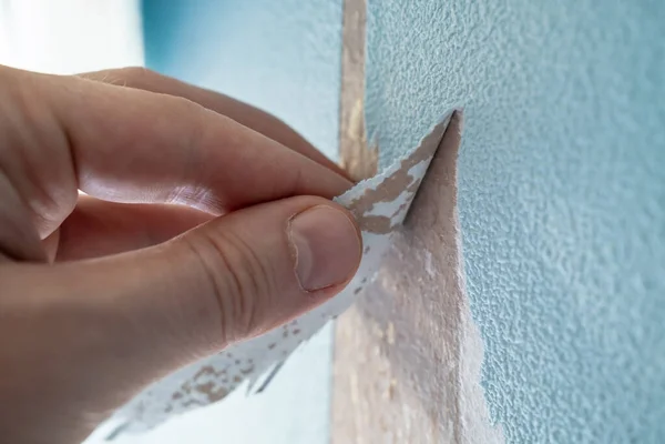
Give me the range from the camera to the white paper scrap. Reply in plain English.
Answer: From the viewpoint of this photo, the white paper scrap is 7.1 in away.
